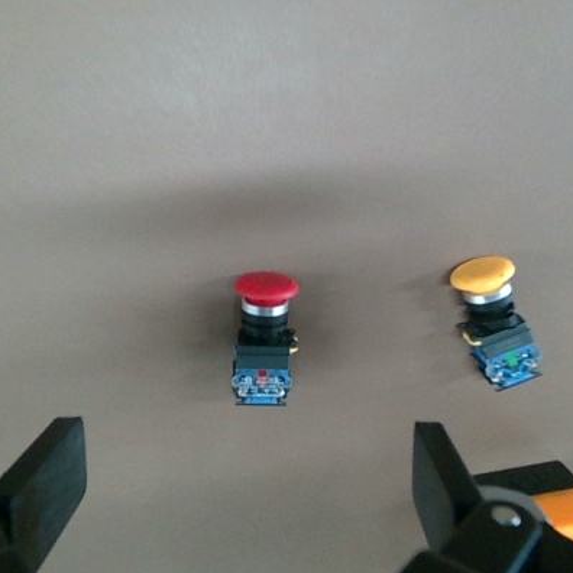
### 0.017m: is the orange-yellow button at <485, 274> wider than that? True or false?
true

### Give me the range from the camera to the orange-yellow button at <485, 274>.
approx. 0.346m

